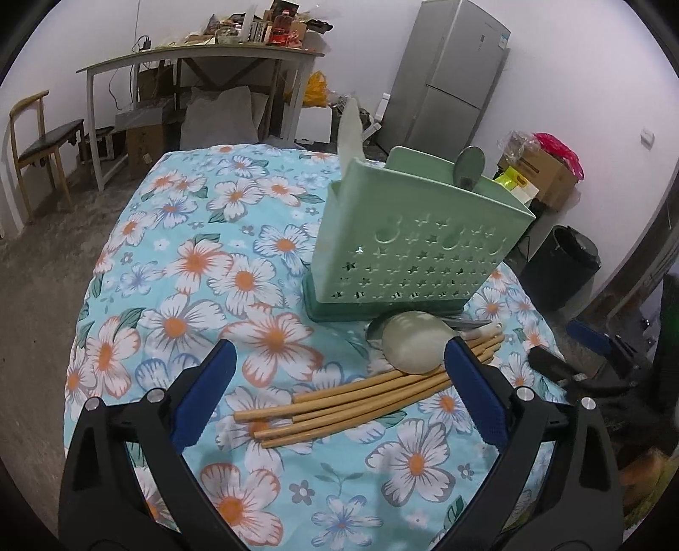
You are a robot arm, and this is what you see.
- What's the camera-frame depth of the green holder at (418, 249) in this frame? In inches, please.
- 7.5 in.
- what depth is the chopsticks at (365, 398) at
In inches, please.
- 7.0 in.
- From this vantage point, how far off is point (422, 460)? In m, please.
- 0.151 m.
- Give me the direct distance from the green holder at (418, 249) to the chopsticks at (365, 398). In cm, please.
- 11.9 cm.
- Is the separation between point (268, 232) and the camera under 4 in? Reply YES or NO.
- NO.
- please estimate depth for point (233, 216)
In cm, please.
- 27.0 cm.
